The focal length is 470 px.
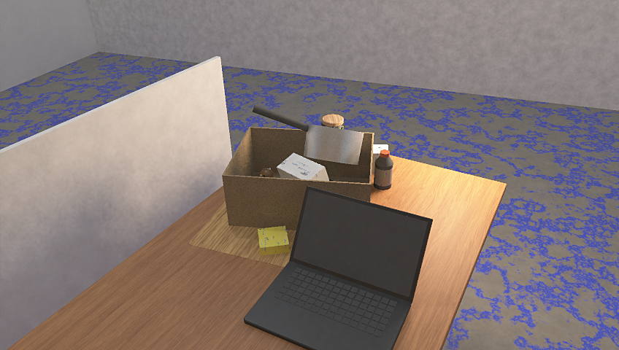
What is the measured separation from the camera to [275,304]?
1087 mm

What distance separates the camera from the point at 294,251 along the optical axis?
1207 millimetres

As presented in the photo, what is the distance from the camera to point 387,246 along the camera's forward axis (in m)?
1.113

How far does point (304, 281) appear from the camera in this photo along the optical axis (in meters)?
1.148

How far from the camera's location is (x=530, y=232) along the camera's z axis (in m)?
2.329

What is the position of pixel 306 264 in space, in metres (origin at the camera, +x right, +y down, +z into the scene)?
(-0.008, 0.226, 1.193)

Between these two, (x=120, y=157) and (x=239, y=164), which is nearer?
(x=239, y=164)

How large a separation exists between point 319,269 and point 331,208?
0.155 meters

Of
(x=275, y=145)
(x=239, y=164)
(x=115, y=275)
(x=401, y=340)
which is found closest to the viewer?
(x=401, y=340)

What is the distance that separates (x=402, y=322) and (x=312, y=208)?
34.7 centimetres

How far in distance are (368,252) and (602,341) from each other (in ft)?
4.058

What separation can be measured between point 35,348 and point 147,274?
0.927ft

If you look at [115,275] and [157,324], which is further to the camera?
[115,275]

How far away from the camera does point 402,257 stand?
1.097 m

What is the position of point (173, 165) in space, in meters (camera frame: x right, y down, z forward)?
(-0.525, -0.038, 1.818)

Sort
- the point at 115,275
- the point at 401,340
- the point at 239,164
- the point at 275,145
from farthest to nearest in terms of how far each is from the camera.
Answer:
1. the point at 275,145
2. the point at 239,164
3. the point at 115,275
4. the point at 401,340

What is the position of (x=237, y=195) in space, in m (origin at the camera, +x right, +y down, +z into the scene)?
(-0.198, 0.055, 1.299)

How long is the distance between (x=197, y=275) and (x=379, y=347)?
488 mm

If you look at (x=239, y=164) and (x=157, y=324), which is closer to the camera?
(x=157, y=324)

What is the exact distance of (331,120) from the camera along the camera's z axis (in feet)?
5.228

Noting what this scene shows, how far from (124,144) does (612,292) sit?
2027mm

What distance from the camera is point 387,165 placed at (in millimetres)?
1460

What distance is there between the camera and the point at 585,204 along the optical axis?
2.519 meters
